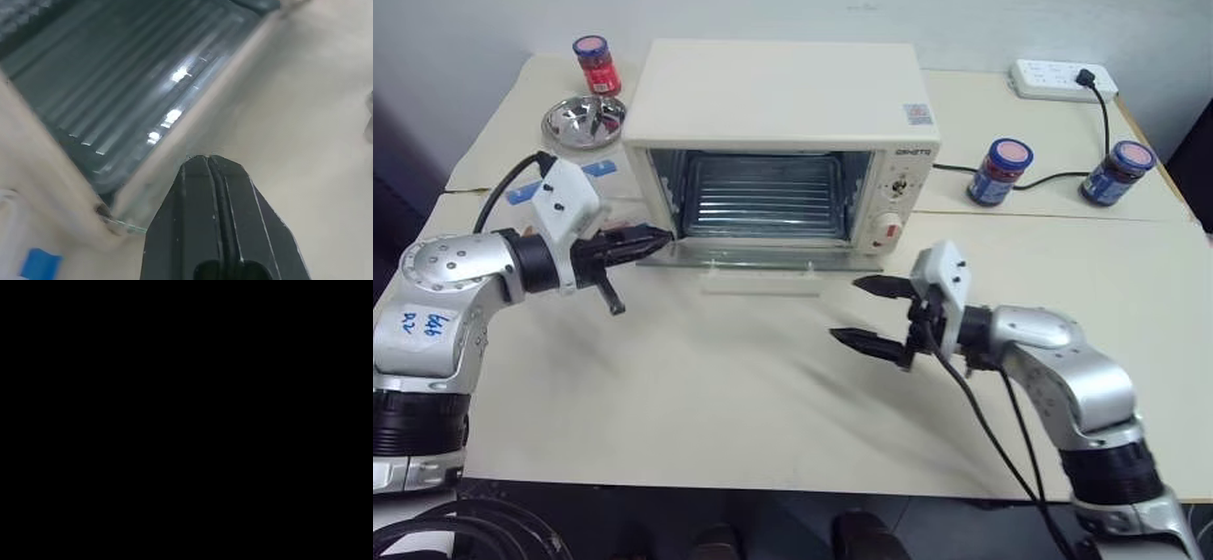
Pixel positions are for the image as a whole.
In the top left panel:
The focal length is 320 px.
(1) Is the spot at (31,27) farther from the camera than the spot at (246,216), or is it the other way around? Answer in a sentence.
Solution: Of the pair the spot at (31,27) and the spot at (246,216), the one farther out is the spot at (31,27).
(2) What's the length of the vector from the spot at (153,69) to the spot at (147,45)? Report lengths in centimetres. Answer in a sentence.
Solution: The distance from the spot at (153,69) to the spot at (147,45) is 3.4 cm.
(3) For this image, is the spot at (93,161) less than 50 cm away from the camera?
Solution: yes
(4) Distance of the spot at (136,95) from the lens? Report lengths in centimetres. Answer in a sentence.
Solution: Seen from the camera, the spot at (136,95) lies at a depth of 25.4 cm.
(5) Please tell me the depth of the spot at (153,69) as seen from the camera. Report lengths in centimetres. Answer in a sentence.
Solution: Seen from the camera, the spot at (153,69) lies at a depth of 27.0 cm.
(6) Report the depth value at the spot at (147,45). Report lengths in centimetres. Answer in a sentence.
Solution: The range from the camera to the spot at (147,45) is 28.9 cm.
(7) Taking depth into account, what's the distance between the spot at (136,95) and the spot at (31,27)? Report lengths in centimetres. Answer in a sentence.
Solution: Measured in 3D, the distance from the spot at (136,95) to the spot at (31,27) is 13.5 cm.
